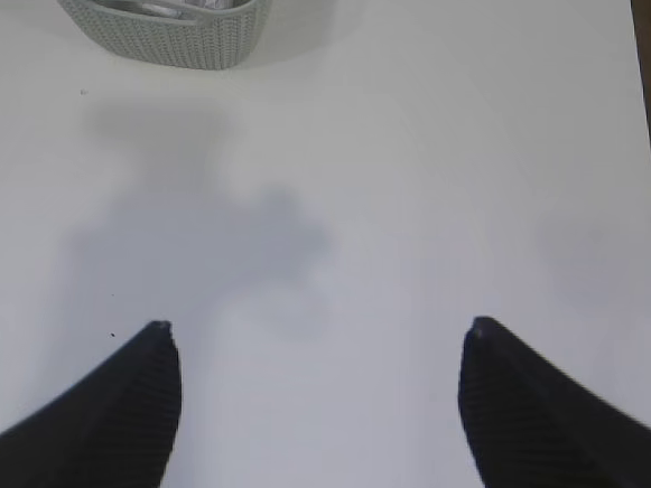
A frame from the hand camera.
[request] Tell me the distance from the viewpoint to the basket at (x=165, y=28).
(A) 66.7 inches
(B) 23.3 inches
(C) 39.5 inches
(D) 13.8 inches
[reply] D
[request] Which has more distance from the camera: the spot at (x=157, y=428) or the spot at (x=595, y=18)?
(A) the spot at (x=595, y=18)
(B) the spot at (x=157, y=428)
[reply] A
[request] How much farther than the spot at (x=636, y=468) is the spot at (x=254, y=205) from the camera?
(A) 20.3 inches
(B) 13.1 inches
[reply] B
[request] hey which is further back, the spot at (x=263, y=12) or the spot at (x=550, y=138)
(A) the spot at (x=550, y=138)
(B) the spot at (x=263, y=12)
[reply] A
